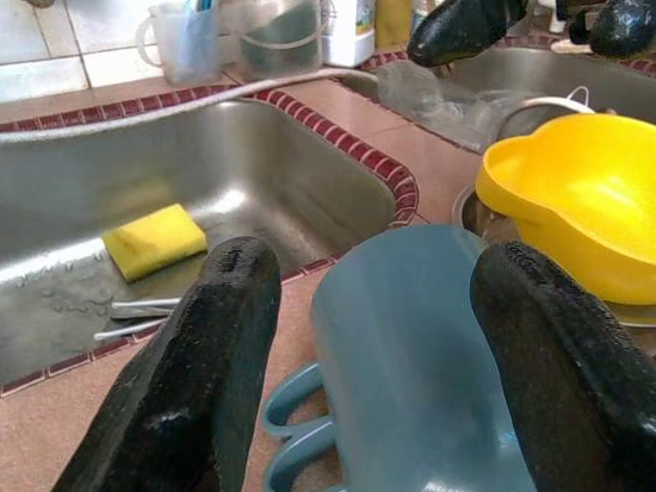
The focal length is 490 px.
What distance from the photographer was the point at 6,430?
20.2cm

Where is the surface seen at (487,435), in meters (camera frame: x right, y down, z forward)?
(0.040, 0.047, 0.119)

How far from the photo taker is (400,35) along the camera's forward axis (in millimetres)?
688

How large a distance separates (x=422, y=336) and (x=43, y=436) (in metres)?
0.164

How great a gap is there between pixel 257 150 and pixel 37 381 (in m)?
0.373

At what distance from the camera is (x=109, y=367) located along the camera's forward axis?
0.749ft

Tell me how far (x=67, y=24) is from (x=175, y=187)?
0.200m

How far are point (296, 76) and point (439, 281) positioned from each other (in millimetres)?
440

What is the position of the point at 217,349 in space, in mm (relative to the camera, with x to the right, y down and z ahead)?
(-15, 14, 66)

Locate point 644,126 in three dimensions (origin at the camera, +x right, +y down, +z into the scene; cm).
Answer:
(17.5, -6.6, 25.5)

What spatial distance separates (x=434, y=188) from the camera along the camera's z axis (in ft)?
1.165

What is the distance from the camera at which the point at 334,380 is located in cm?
16.2

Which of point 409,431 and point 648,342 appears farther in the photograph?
point 648,342

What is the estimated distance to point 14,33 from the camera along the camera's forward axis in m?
0.477

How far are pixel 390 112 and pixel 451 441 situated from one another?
0.408 meters

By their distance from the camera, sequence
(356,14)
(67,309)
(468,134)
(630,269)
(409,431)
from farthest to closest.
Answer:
(468,134) > (356,14) > (67,309) > (630,269) > (409,431)

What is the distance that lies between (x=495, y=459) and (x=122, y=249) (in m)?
0.475

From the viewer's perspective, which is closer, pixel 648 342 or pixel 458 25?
pixel 458 25

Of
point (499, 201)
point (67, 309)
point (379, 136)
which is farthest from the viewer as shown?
point (67, 309)

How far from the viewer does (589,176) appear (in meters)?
0.271

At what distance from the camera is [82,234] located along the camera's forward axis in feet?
1.714

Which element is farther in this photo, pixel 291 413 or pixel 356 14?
pixel 356 14

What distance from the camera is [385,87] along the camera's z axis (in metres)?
0.587
